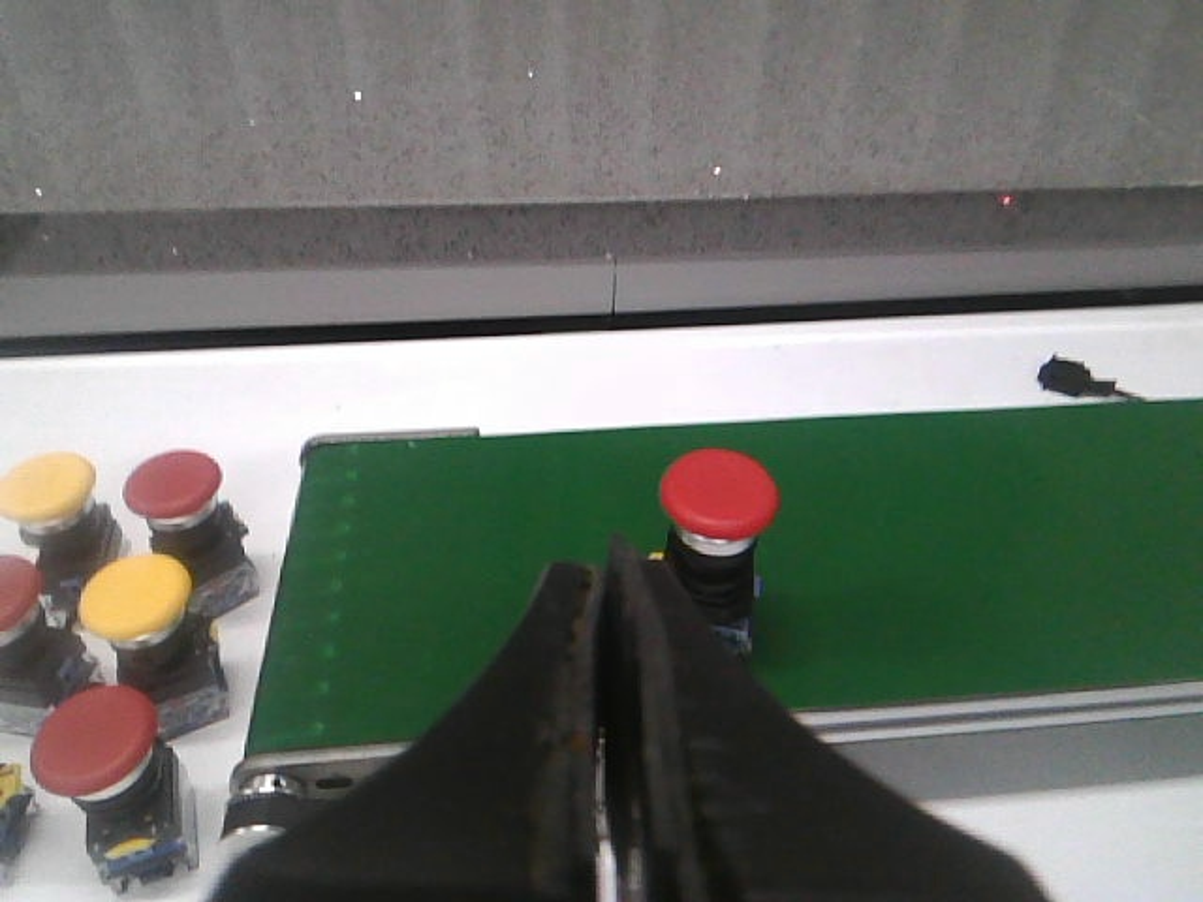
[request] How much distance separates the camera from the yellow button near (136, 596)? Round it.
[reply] 14 inches
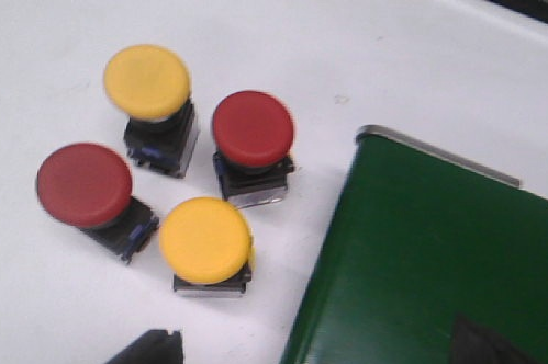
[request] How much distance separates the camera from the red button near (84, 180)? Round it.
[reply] 9 inches
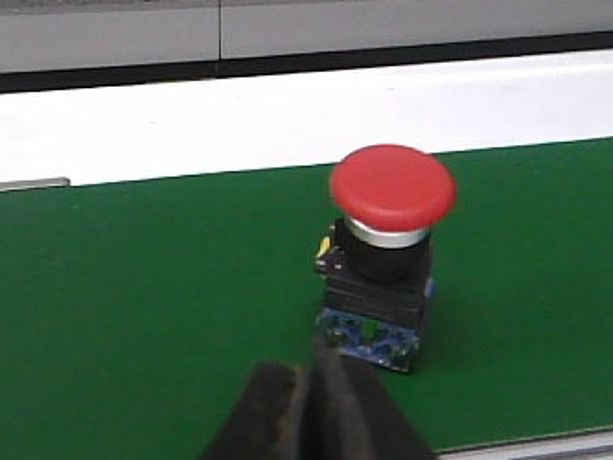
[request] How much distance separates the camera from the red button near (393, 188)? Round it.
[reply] 11 inches
